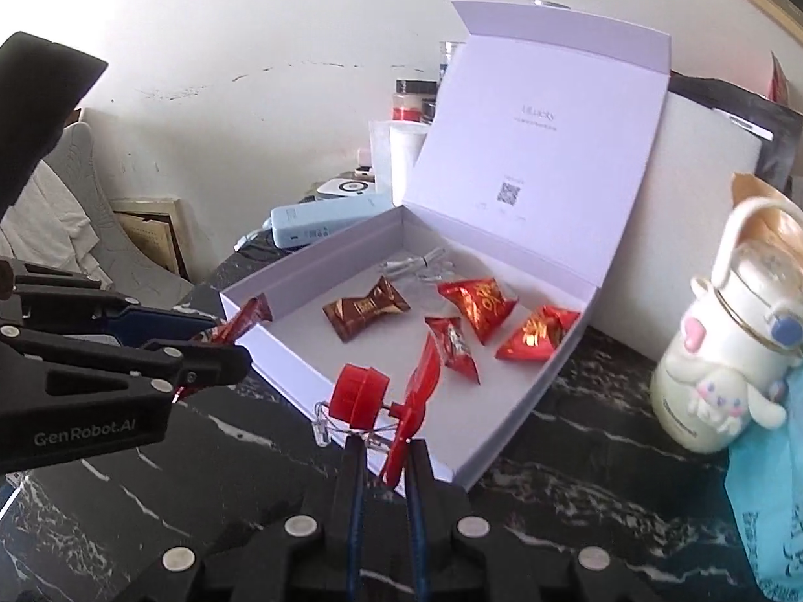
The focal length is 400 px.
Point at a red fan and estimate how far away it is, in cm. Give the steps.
Location: (361, 388)
Edge pixels: (336, 381), (424, 416)
Apparent size = √((424 − 336)² + (416 − 381)²) = 95 px
Actual size ≈ 2.8 cm
Distance = focal length × actual size ÷ apparent size = 400 × 2.8 ÷ 95 = 11.8 cm
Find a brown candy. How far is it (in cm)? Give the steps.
Location: (350, 314)
Edge pixels: (332, 325), (398, 292)
Apparent size = √((398 − 332)² + (325 − 292)²) = 74 px
Actual size ≈ 6.7 cm
Distance = focal length × actual size ÷ apparent size = 400 × 6.7 ÷ 74 = 36.2 cm
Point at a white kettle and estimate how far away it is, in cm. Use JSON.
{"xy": [721, 373], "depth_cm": 18.7}
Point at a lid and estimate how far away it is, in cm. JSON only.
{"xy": [537, 148], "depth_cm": 31.8}
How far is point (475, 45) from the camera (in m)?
0.34
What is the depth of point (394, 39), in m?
0.47
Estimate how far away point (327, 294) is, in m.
0.38
